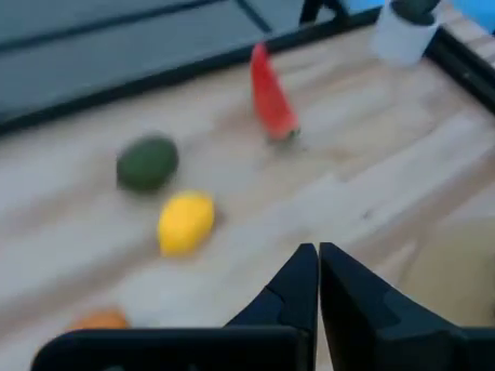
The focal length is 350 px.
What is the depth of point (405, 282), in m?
0.398
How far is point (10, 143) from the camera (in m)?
0.407
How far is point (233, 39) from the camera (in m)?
1.907
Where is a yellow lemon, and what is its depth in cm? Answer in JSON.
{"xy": [186, 221], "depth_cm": 34.8}
